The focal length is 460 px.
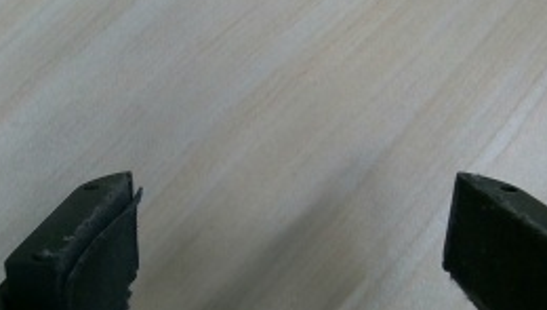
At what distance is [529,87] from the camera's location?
0.475 feet

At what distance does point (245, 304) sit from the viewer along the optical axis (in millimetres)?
121

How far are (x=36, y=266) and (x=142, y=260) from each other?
0.058 meters

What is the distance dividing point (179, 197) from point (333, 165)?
44 millimetres

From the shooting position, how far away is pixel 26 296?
0.064 m

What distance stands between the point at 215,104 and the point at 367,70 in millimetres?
46

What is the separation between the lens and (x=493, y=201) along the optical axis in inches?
3.32

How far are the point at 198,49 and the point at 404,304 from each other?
0.304ft

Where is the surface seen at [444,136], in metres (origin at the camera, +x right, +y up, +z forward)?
(0.051, 0.006, 0.138)

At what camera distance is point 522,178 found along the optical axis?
139mm

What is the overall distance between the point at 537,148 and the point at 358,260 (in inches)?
2.59

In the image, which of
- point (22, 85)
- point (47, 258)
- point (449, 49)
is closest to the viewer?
point (47, 258)

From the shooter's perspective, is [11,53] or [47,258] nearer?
[47,258]

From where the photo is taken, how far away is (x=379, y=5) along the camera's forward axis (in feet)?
0.469

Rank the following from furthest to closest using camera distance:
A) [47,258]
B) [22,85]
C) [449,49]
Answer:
[449,49], [22,85], [47,258]

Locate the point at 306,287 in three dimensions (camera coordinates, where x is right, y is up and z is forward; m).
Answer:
(0.009, -0.036, 0.124)

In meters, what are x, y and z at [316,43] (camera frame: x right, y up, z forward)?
(0.013, 0.033, 0.138)

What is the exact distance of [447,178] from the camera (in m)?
0.136

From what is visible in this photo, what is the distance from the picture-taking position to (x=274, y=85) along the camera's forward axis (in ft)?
0.437

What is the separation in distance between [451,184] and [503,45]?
1.90 inches

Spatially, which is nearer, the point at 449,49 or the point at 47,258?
the point at 47,258

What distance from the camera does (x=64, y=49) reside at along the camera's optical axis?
126 mm

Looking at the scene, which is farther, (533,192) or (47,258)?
(533,192)
